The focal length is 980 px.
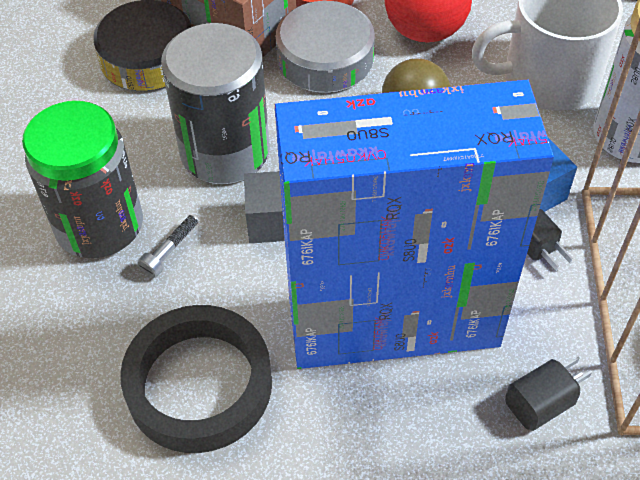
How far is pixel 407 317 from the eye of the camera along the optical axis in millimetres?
644

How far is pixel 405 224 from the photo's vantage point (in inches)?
21.97

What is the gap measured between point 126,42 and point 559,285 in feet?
1.35

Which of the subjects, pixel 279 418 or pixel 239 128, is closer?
pixel 279 418

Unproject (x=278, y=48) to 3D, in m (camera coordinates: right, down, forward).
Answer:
(-0.035, -0.163, 0.830)

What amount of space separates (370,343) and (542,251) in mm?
156

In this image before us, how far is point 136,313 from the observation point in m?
0.71

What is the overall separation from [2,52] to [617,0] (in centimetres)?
53.2

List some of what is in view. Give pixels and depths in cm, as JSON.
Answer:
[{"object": "box", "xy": [408, 218], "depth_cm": 55.4}, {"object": "jar", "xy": [83, 178], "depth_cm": 66.9}]

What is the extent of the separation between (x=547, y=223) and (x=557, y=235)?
0.039 ft

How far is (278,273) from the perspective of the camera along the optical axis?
2.406ft

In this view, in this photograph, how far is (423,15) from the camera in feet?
2.71

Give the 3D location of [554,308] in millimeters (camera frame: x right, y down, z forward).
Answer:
(171, 50, 712)

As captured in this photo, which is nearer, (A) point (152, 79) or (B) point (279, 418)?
(B) point (279, 418)

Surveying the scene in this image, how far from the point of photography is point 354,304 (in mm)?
623

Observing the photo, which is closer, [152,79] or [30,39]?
[152,79]

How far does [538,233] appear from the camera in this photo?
0.72 meters

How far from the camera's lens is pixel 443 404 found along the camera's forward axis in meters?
0.67
